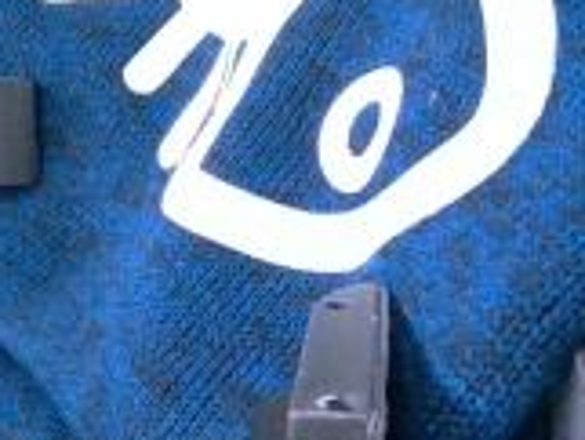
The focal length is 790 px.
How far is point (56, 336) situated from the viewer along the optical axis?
0.527 ft

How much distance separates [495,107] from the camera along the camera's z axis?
0.309ft

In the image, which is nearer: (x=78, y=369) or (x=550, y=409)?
(x=550, y=409)

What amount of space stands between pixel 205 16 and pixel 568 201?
11.0 centimetres

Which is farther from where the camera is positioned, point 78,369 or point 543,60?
point 78,369

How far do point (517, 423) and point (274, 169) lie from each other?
0.063 meters

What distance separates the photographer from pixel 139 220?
0.155 metres

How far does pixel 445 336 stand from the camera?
0.278 feet

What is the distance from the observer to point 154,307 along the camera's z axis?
13.0cm

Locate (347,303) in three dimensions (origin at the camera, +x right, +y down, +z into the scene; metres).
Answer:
(0.006, 0.010, 0.090)

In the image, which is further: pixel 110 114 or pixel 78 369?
pixel 110 114

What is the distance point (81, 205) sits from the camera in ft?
0.577

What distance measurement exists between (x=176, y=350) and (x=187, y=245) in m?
0.020

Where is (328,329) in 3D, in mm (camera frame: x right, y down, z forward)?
(4, 12, 84)

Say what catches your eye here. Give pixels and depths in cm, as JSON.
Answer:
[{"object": "sweater", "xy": [212, 260], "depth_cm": 12.6}]

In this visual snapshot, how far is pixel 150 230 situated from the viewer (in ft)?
0.484

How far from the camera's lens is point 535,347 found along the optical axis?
0.079 meters
